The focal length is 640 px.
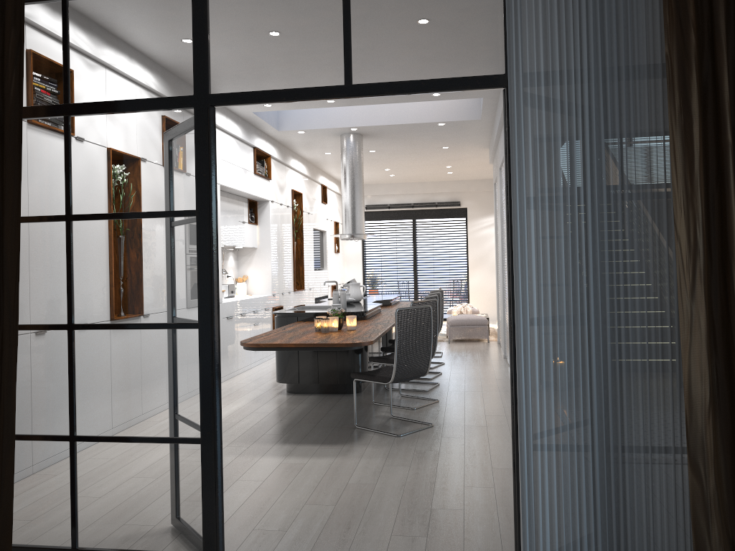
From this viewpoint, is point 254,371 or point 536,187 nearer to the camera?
point 536,187

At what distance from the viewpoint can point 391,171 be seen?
13.4 meters

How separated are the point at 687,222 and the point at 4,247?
8.68 feet

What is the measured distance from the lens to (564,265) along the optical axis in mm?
2414

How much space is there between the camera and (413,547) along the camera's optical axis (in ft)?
9.99

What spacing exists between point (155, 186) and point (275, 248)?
23.0 feet

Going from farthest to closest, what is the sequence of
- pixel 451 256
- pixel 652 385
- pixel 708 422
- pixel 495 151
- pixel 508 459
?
pixel 451 256 → pixel 495 151 → pixel 508 459 → pixel 652 385 → pixel 708 422

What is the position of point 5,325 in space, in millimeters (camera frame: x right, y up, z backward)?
(-1487, -273, -2612)

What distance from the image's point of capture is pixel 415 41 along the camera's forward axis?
9.04ft

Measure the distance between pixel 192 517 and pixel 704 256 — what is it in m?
2.40

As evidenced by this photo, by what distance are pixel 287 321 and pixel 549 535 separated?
15.1 feet

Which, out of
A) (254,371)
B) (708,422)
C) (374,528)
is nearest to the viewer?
(708,422)

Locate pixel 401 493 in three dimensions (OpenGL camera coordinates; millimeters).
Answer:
(202, -1392, -3766)

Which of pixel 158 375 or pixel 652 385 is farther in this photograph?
pixel 158 375

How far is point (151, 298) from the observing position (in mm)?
2933

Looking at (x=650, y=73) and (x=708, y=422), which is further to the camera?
(x=650, y=73)

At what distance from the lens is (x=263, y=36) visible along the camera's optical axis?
2.86 meters

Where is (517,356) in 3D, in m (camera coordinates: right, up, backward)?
(0.57, -0.37, -2.44)

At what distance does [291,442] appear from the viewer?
494cm

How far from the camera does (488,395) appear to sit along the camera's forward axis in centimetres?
651

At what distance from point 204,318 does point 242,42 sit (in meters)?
1.26

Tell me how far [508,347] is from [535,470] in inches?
241

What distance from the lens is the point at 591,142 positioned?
2396 mm
